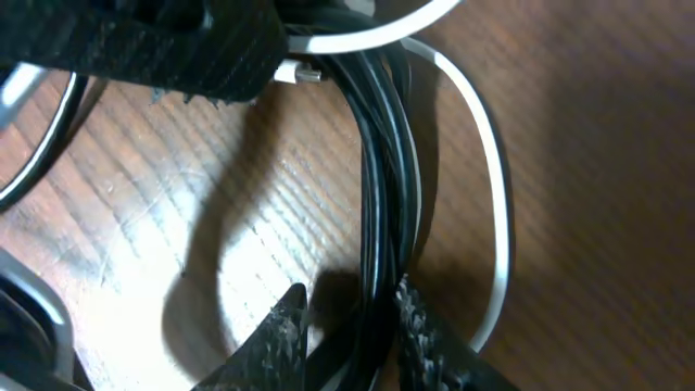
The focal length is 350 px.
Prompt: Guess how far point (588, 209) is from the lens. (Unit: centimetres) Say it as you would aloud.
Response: nine centimetres

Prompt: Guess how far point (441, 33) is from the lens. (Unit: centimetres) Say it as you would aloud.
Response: ten centimetres

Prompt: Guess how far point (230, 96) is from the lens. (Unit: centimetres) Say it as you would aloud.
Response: six centimetres

